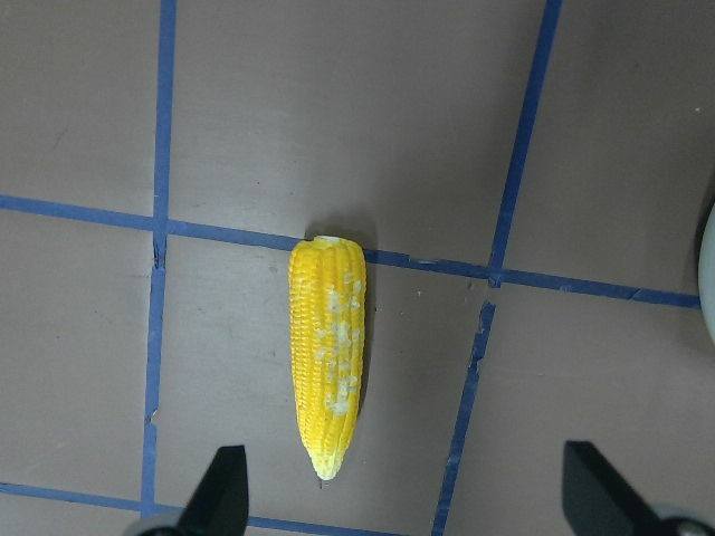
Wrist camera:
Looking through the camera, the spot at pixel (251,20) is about 32.7 cm away.
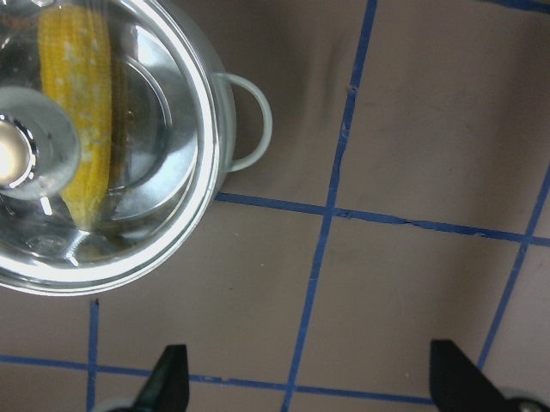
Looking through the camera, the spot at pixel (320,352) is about 49.0 cm away.
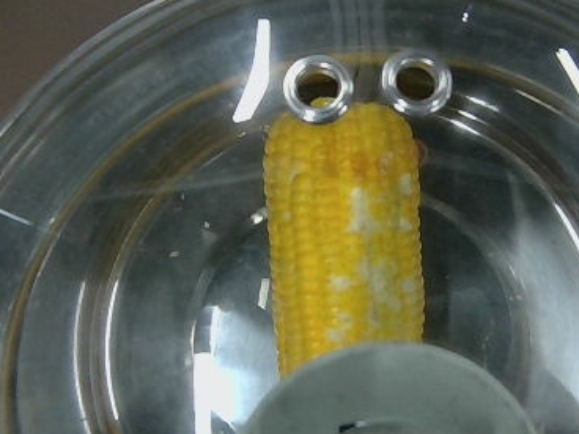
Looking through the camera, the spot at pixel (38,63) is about 32.3 cm away.
